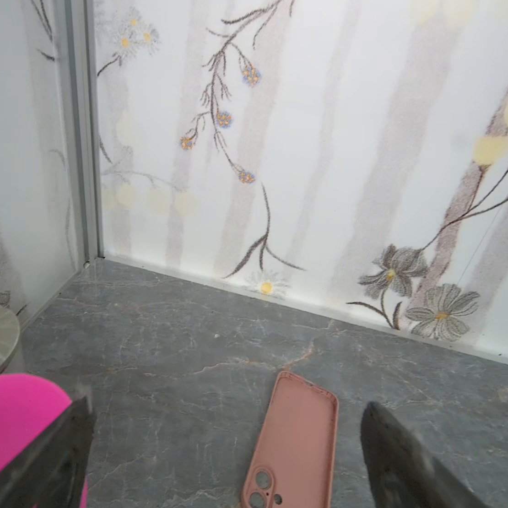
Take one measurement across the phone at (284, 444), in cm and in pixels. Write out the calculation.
Physical size ~ 8.1 cm
Opposite edges: (256, 442), (334, 449)
Size in the image = sqrt((334 - 256)**2 + (449 - 442)**2) = 78 px
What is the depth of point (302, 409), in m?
0.347
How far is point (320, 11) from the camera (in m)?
0.364
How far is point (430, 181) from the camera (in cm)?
42.6
